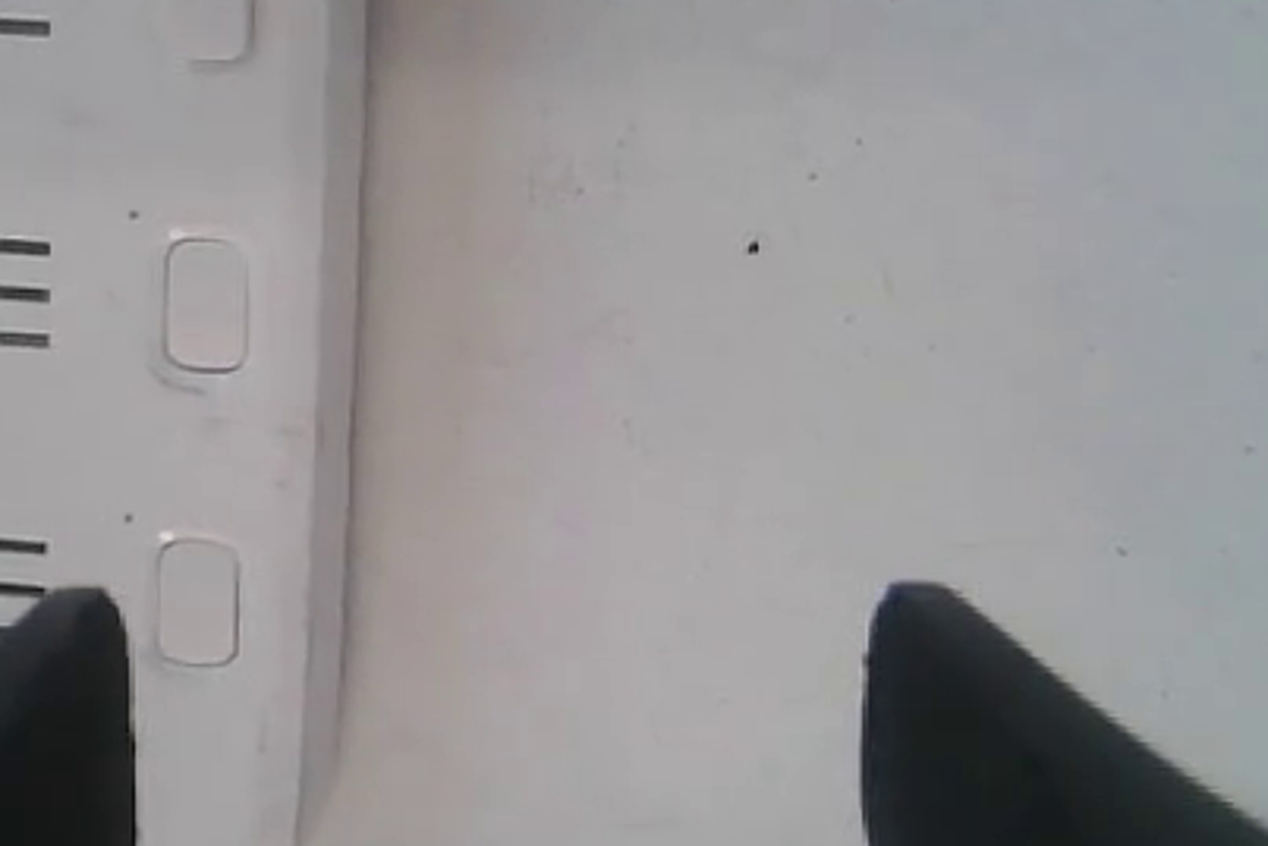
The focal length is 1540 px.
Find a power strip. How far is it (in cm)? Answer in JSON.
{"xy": [102, 77], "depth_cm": 21.1}
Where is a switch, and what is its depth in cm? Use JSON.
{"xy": [199, 602], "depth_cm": 21.8}
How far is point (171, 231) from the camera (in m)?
0.212
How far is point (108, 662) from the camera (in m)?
0.110
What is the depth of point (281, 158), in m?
0.209
